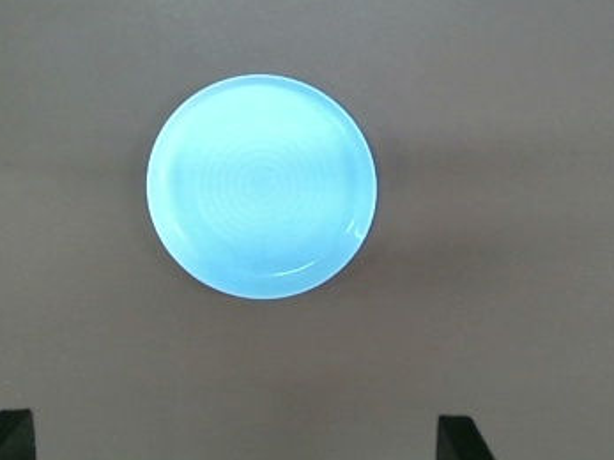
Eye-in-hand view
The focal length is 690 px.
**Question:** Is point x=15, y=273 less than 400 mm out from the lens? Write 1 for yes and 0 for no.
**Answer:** 0

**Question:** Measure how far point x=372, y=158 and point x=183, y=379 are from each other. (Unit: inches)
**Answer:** 10

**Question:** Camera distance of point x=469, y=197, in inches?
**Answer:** 22

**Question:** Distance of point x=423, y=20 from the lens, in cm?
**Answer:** 52

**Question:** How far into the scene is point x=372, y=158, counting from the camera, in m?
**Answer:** 0.56

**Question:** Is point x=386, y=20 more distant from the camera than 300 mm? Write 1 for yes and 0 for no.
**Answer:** 1

